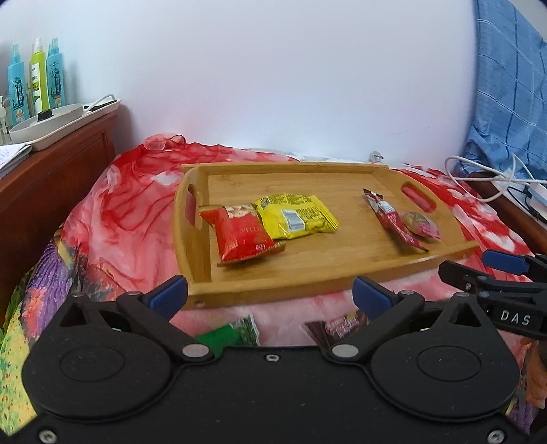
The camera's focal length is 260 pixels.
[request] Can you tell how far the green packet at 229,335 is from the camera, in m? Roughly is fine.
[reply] Roughly 0.16 m.
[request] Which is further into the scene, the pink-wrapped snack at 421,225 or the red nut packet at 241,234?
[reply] The pink-wrapped snack.
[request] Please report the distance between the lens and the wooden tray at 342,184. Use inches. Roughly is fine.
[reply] Roughly 16 in.
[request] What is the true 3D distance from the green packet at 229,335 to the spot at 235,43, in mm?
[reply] Roughly 553 mm.
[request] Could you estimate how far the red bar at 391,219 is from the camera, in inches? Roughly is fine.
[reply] Roughly 11 in.
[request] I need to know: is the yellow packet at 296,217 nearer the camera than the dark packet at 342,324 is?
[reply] No.
